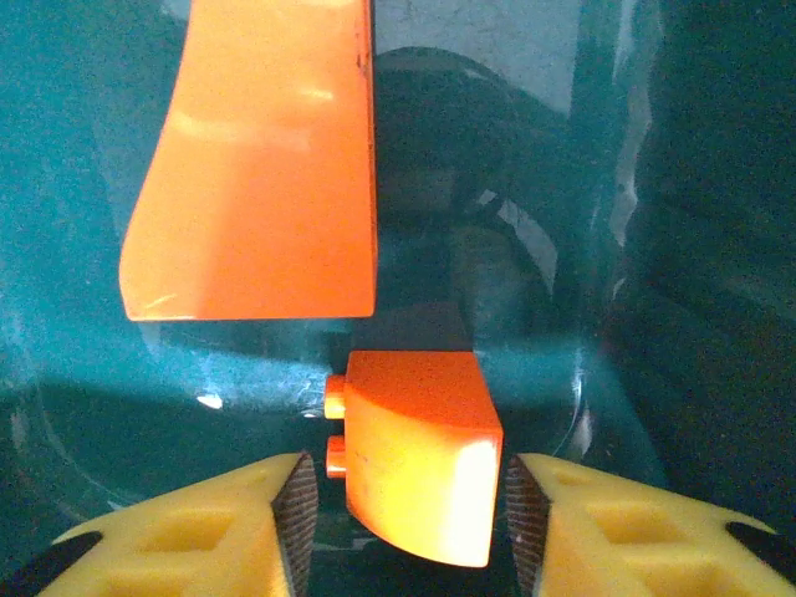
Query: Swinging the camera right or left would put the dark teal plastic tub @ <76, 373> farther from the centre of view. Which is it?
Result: Right
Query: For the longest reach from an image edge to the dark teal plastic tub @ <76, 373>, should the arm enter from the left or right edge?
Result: Right
